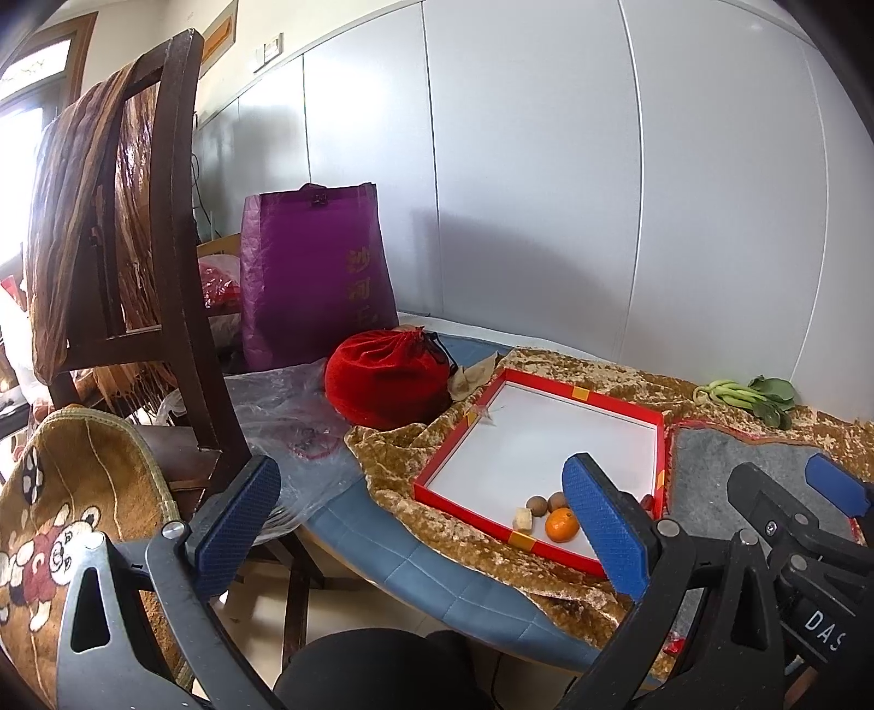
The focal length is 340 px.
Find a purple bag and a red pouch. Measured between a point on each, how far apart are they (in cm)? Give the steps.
Purple bag: pixel (317, 284), depth ≈ 45.4 cm
Red pouch: pixel (383, 378), depth ≈ 41.1 cm
Offset across the image ≈ 16.3 cm
Depth offset = 45.4 − 41.1 = 4.3 cm
Straight-line distance = √(offset across the image² + depth offset²) = √(16.3² + 4.3²) = 16.9 cm
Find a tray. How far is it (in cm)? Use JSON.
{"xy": [486, 467], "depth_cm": 37.1}
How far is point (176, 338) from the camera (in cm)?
26.3
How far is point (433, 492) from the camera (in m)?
0.344
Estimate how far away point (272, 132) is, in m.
0.775
